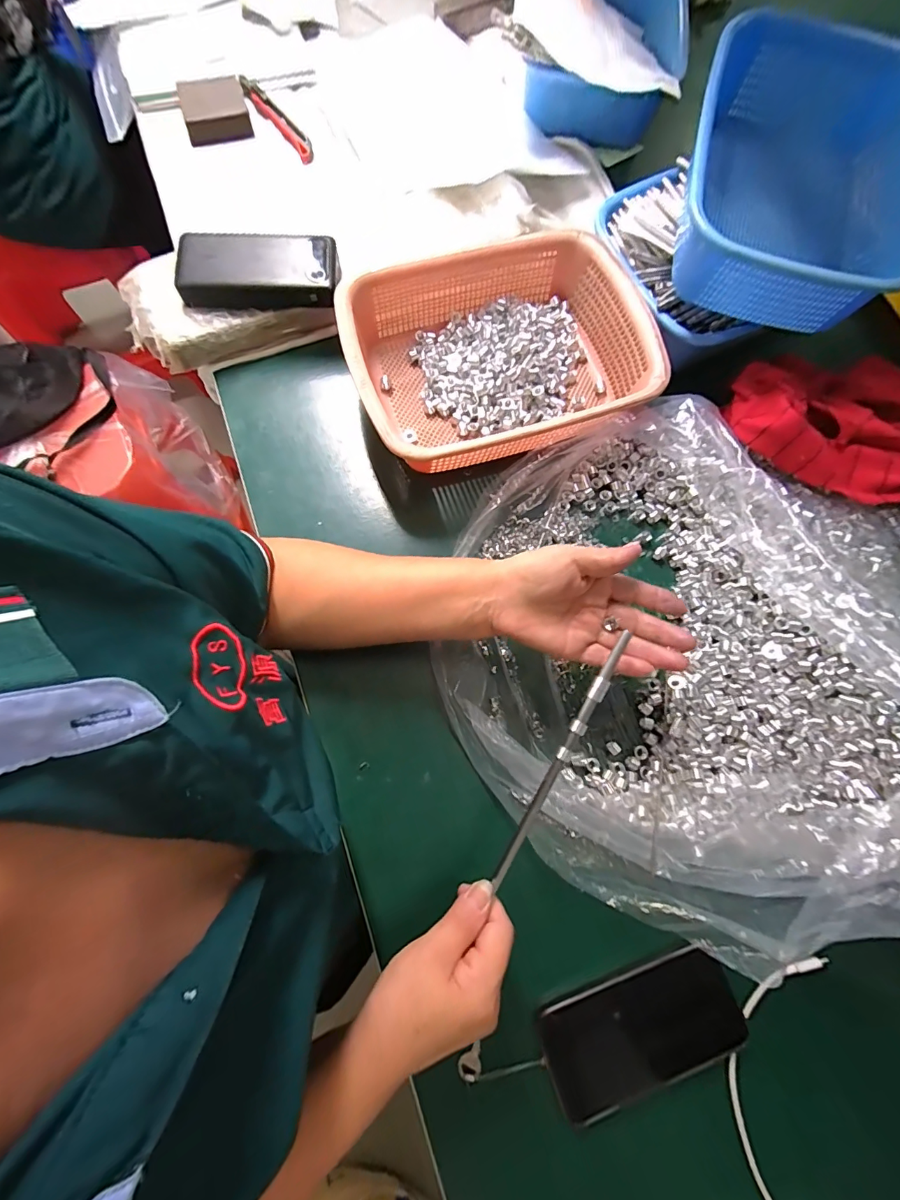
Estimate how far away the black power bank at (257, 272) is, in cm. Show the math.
Edge pixels: (175, 271), (339, 274)
Actual span across the line of sight: about 16.6 cm
Span in the image = sqrt((339 - 175)^2 + (274 - 271)^2) = 164 px
Focal length: about 430 px
Distance from the camera = focal length * actual span / span in the image = 430 * 16.6 / 164 = 43.5 cm
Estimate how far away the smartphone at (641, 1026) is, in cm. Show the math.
Edge pixels: (549, 1073), (734, 994)
Actual span across the line of sight: about 16.2 cm
Span in the image = sqrt((734 - 549)^2 + (1073 - 994)^2) = 201 px
Distance from the camera = focal length * actual span / span in the image = 430 * 16.2 / 201 = 34.7 cm
